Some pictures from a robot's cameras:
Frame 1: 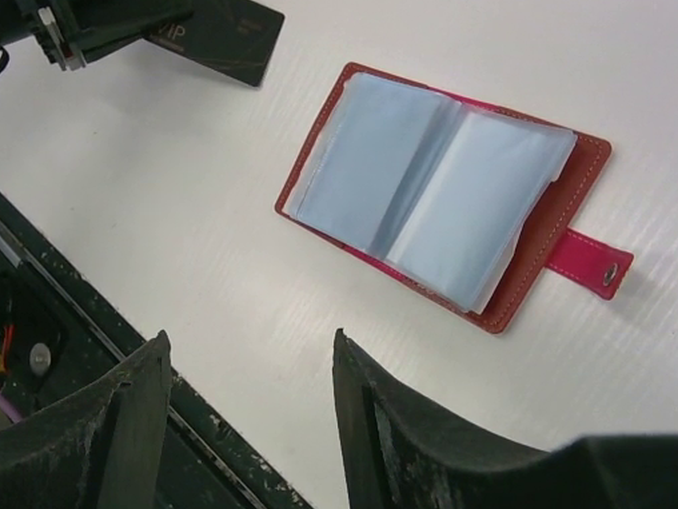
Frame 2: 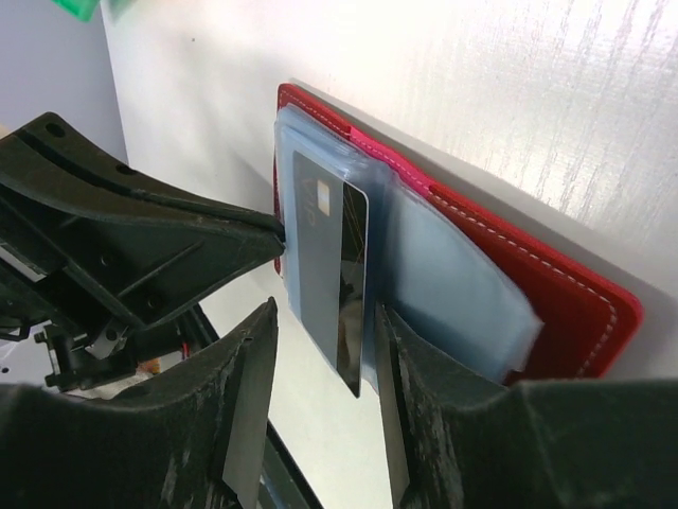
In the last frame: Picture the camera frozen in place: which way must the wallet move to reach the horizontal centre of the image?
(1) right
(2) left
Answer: (2) left
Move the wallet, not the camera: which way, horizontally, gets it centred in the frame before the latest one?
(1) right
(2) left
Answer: (2) left
